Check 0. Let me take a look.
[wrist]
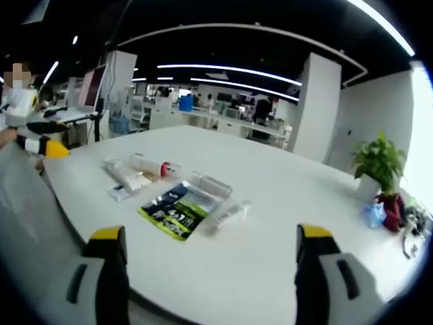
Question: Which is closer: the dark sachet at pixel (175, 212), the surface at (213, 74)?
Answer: the dark sachet at pixel (175, 212)

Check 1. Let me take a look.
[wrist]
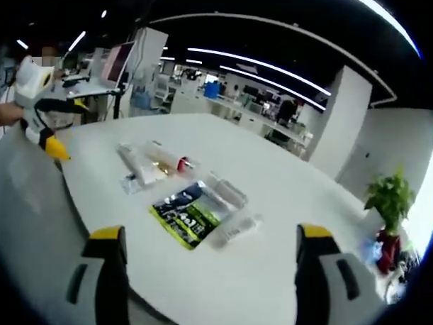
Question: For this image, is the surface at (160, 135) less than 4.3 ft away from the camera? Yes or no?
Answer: yes

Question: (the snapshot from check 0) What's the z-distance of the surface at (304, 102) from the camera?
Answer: 7 ft

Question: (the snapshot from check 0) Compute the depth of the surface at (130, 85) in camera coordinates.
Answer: 12 ft

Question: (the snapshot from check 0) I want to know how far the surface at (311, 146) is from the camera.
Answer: 8 ft

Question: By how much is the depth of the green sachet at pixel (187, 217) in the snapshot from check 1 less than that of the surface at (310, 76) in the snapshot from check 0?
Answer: 5 ft

